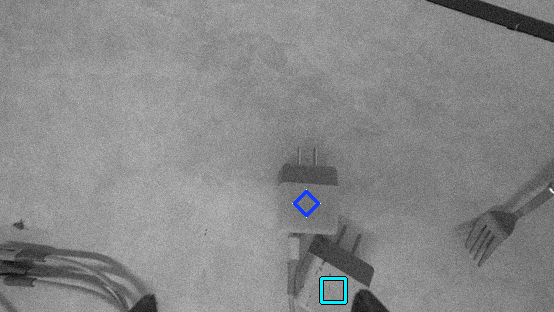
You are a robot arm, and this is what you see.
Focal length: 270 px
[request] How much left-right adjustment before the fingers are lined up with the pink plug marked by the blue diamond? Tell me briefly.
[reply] Estimate: 3.9 cm right.
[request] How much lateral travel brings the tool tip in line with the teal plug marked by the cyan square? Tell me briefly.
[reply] It comes to 5.4 cm right.
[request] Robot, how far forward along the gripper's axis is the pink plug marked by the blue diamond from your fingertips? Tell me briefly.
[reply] It's 9.3 cm.
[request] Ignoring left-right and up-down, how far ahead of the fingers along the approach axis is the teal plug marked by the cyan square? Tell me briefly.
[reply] Roughly 6.0 cm.
